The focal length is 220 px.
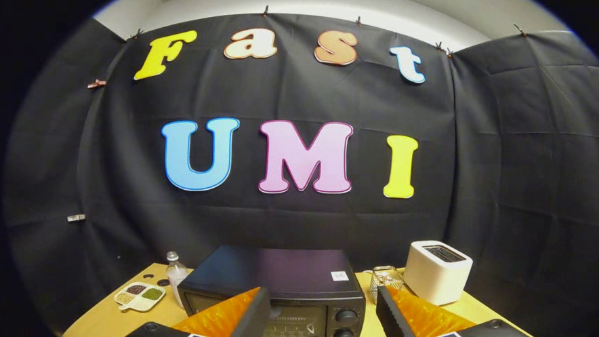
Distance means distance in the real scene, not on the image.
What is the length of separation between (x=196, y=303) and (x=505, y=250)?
1.17m

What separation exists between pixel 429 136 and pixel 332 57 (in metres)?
0.62

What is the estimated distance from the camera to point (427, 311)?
0.08 metres

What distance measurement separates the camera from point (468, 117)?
2.942ft

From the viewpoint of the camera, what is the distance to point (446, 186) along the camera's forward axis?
92.3 centimetres

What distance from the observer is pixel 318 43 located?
0.89m

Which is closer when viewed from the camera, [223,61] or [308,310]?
[308,310]

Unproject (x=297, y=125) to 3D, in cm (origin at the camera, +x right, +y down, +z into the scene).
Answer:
(-1.1, -19.0, 84.8)

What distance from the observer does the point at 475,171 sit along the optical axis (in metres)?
0.84

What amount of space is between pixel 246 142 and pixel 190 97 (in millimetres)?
347

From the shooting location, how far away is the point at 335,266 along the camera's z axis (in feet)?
1.33

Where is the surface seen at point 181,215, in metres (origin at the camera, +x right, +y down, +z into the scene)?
(-0.469, 0.190, 0.767)

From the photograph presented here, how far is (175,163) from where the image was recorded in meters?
0.78

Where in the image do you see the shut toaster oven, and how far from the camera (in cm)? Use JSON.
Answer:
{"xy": [282, 300], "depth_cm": 28.7}

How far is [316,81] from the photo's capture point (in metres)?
0.87

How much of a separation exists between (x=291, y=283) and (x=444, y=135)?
3.474 feet

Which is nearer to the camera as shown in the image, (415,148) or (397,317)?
(397,317)

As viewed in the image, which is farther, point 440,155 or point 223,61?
point 440,155
